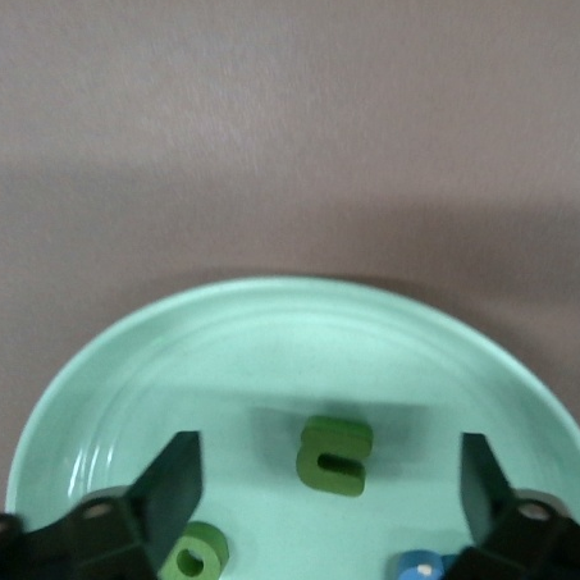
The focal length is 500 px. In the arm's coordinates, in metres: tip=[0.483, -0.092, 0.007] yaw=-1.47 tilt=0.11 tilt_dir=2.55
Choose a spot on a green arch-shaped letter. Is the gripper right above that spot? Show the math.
Green arch-shaped letter: at (334, 453)
Where the gripper would land: (330, 465)
Offset right in the image ≈ 0.001 m
Offset up in the image ≈ 0.004 m
Image right, in the arm's axes = (cos(yaw), sin(yaw)) = (cos(-1.47), sin(-1.47)) = (0.101, -0.995)
Image up, in the arm's axes = (-sin(yaw), cos(yaw)) = (0.995, 0.101)
Move = offset right × image right + offset up × image up = 0.001 × (0.101, -0.995) + 0.004 × (0.995, 0.101) = (0.004, -0.001) m
New position = tip + move = (0.483, -0.092) + (0.004, -0.001) = (0.487, -0.093) m
Distance to move = √(0.004² + (-0.001)²) = 0.004 m
Lined up (within 0.02 m)? 0.004 < 0.02, so yes
